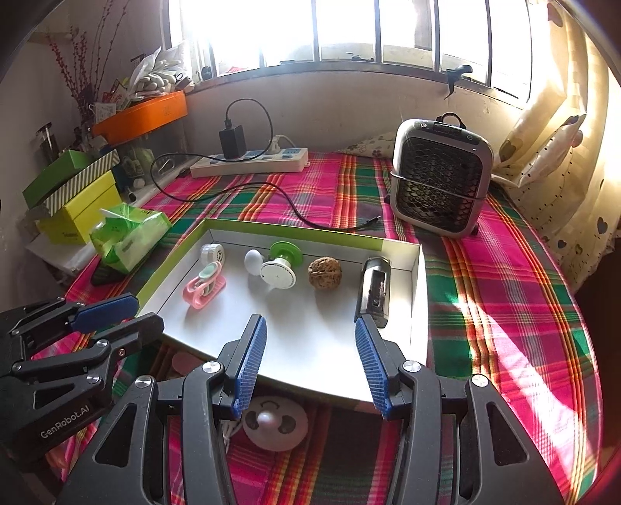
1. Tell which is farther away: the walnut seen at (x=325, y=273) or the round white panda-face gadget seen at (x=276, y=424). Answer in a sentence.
In this photo, of the walnut seen at (x=325, y=273) and the round white panda-face gadget seen at (x=276, y=424), the more distant one is the walnut.
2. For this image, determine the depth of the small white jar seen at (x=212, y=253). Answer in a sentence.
Along the camera's viewing axis, the small white jar seen at (x=212, y=253) is 22.9 cm out.
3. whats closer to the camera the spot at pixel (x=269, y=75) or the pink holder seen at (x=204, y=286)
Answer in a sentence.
Depth-wise, of the spot at pixel (x=269, y=75) and the pink holder seen at (x=204, y=286), the nearer is the pink holder seen at (x=204, y=286).
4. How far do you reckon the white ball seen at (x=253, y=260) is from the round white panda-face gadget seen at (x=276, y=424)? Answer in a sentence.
The straight-line distance between the white ball seen at (x=253, y=260) and the round white panda-face gadget seen at (x=276, y=424) is 14.8 cm.
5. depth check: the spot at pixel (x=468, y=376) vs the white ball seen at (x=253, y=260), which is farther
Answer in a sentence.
Ranking the spot at pixel (x=468, y=376) and the white ball seen at (x=253, y=260) by depth, the farther comes out as the white ball seen at (x=253, y=260).
